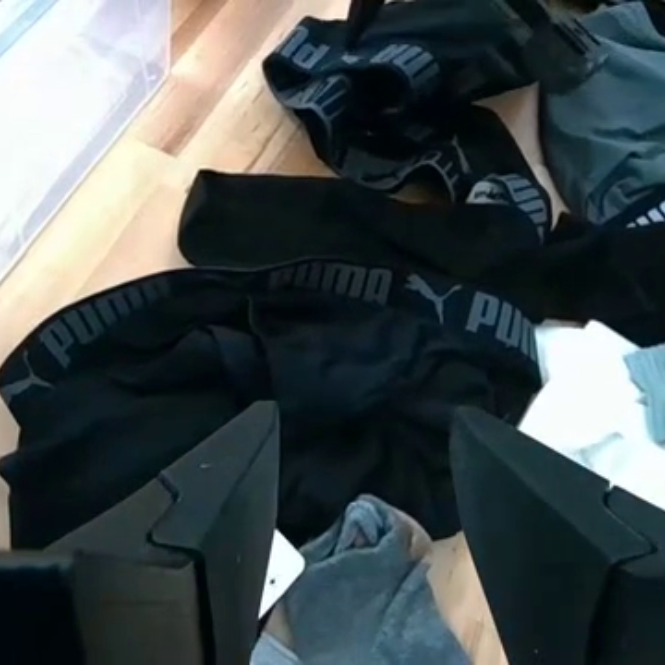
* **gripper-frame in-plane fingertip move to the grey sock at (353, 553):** right by 0.9 cm and down by 14.2 cm
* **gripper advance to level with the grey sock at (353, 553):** 14.1 cm
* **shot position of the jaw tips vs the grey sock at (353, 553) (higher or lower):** higher
